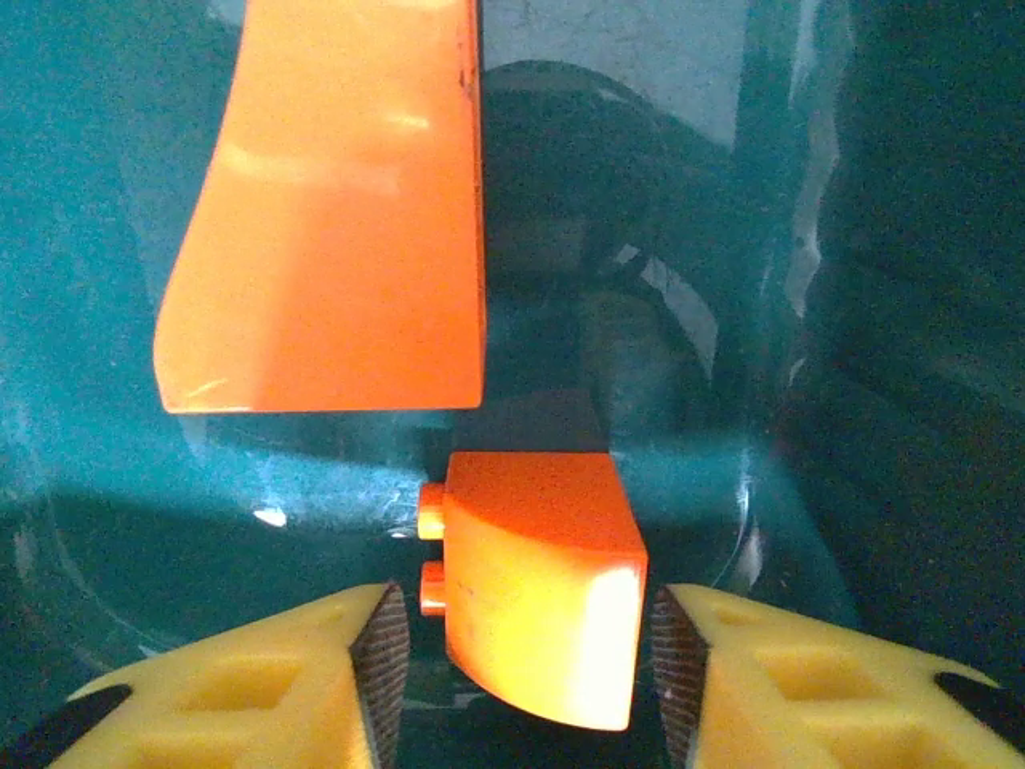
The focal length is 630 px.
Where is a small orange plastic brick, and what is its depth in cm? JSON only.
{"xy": [537, 593], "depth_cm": 8.9}
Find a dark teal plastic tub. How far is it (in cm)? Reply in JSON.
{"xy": [98, 481], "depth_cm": 11.1}
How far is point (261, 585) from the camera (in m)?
0.120
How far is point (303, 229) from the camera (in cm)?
6.6
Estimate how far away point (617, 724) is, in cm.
9.3
